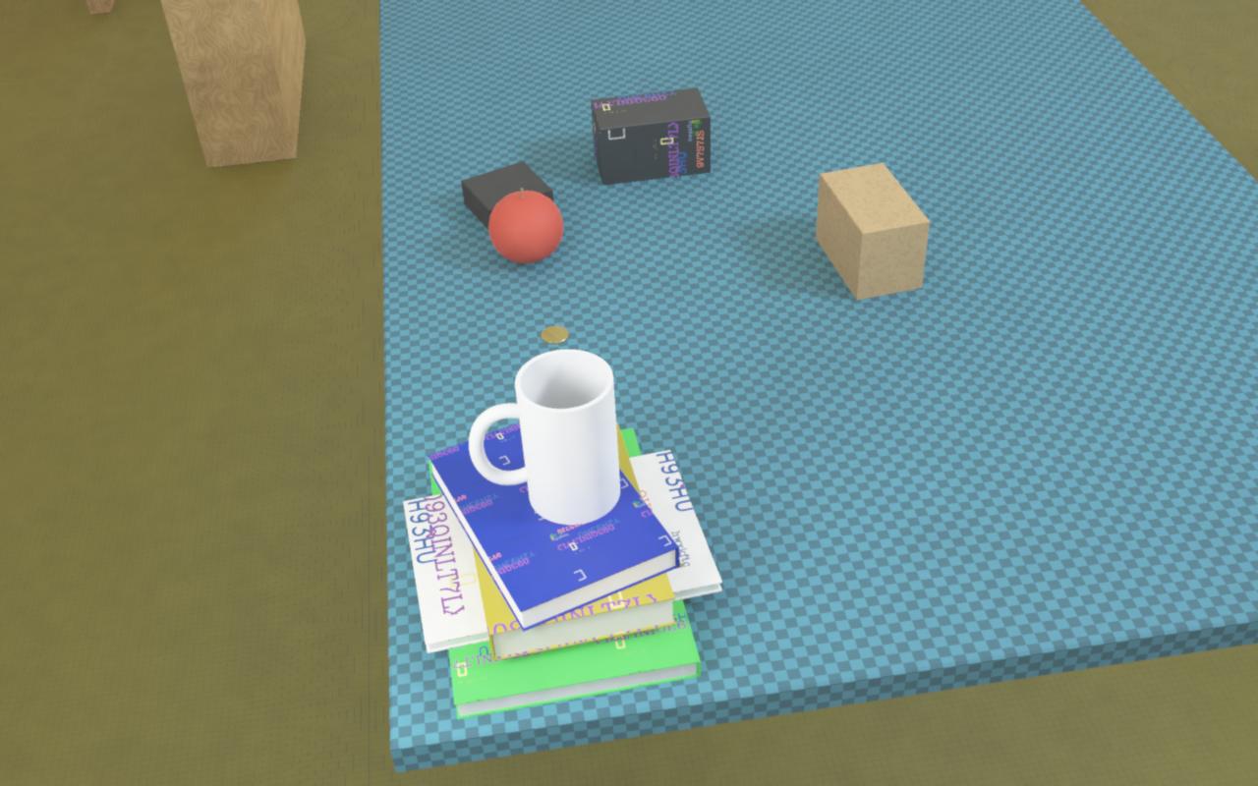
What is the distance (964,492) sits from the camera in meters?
1.052

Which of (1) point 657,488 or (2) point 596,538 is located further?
(1) point 657,488

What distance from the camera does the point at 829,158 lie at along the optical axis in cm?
144.8

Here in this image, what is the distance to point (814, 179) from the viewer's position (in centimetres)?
141.7

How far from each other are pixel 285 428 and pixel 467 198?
1166 millimetres

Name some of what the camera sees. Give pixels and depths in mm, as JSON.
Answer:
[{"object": "book", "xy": [543, 548], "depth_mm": 923}]

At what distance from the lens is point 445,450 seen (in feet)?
3.293

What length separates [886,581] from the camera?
3.232ft

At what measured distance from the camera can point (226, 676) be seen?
78.89 inches

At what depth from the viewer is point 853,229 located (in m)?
1.222

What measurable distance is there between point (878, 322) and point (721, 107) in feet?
1.424

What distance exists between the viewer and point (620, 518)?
942mm

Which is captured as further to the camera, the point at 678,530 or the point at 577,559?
the point at 678,530

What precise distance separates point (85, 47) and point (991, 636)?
3.451 m

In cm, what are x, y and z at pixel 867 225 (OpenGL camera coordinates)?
(21.5, 15.1, -121.1)

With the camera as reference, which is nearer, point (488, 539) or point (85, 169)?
point (488, 539)

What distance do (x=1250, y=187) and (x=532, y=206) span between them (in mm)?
735

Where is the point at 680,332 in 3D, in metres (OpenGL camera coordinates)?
(0.047, 0.055, -1.224)
